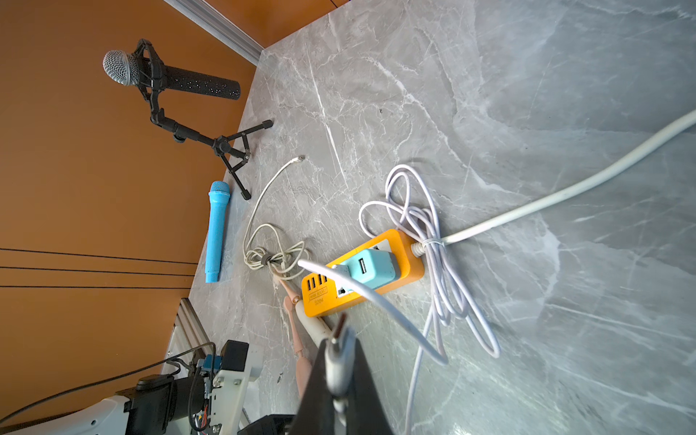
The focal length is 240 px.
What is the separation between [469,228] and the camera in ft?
0.752

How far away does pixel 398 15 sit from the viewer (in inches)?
14.19

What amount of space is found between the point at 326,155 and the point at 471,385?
330 mm

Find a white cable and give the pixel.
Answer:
[433,242]

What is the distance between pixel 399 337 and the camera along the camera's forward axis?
0.257m

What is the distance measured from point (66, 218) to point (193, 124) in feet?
1.117

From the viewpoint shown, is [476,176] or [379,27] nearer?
[476,176]

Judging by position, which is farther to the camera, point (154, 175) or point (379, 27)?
point (154, 175)

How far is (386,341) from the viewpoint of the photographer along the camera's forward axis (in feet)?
0.871

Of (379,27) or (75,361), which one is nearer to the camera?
(379,27)

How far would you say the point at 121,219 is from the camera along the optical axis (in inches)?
24.01

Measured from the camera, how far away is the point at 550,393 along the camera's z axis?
0.173 meters

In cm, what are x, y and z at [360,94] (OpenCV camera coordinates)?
(3.1, -17.1, 38.1)

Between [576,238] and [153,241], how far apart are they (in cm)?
84.0

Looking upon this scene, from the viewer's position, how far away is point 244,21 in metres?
0.653

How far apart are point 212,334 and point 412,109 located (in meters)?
0.592

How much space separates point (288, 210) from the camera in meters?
0.446

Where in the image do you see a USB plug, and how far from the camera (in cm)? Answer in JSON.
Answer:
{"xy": [340, 361], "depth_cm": 7.3}

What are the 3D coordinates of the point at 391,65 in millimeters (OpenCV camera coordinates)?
(74, -196, 349)
